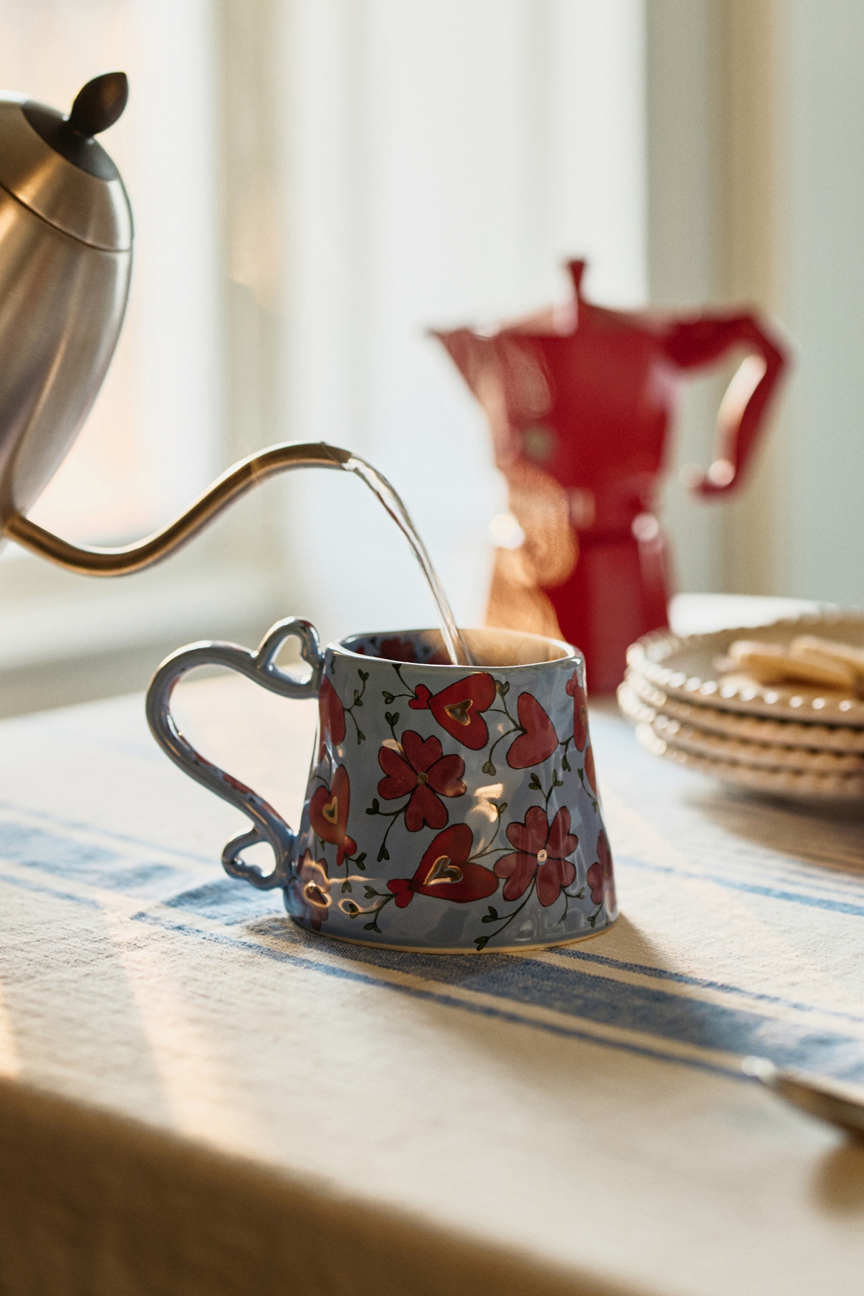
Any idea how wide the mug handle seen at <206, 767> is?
0.047m

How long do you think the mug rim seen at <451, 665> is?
0.072m

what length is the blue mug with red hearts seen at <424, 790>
0.132m

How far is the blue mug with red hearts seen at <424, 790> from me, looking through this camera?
0.570m

